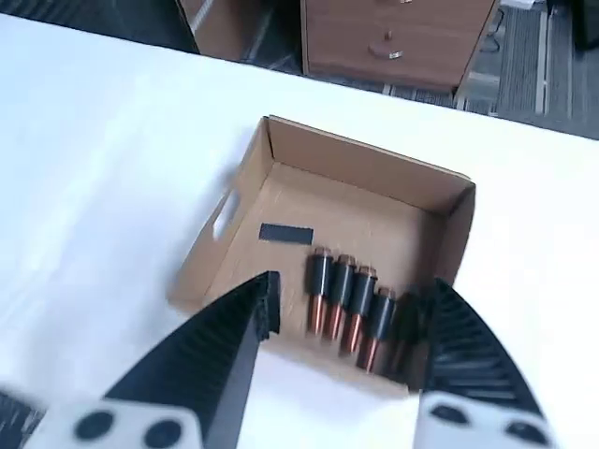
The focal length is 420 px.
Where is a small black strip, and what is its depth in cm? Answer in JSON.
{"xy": [286, 234], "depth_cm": 39.1}
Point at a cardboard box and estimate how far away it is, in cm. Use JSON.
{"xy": [365, 155], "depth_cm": 36.2}
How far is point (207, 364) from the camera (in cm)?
9.3
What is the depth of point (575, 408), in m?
0.326
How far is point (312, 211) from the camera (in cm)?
39.9
